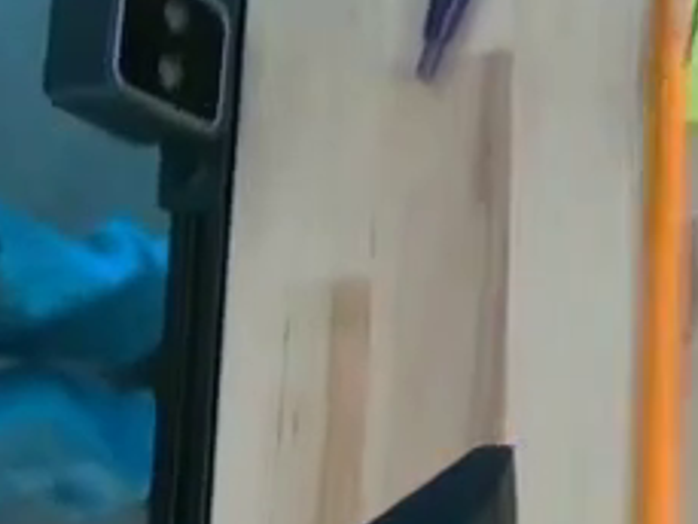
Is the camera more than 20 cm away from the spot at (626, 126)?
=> Yes
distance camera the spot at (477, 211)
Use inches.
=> The depth is 11.6 in.
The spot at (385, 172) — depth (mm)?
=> Roughly 312 mm from the viewpoint.
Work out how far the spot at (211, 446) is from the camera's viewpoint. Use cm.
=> 32.1 cm, roughly.
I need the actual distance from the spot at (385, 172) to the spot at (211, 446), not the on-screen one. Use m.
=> They're about 0.100 m apart.
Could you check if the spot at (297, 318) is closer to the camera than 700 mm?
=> Yes
